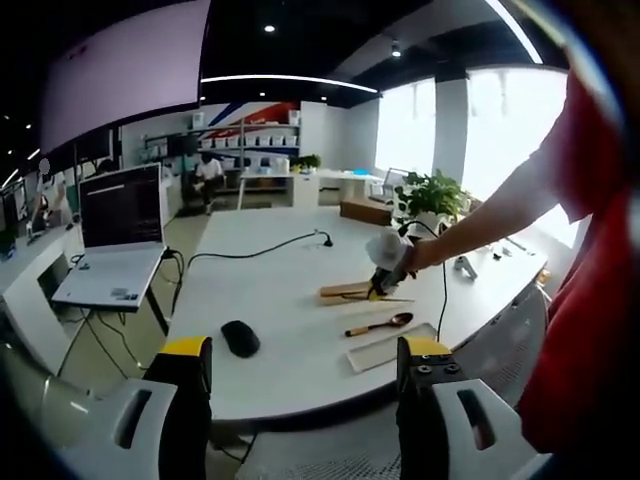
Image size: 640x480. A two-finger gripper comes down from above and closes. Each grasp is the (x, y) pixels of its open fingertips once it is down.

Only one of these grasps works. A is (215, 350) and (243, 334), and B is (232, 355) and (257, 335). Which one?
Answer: B

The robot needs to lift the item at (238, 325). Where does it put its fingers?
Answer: [[224, 350], [255, 330]]

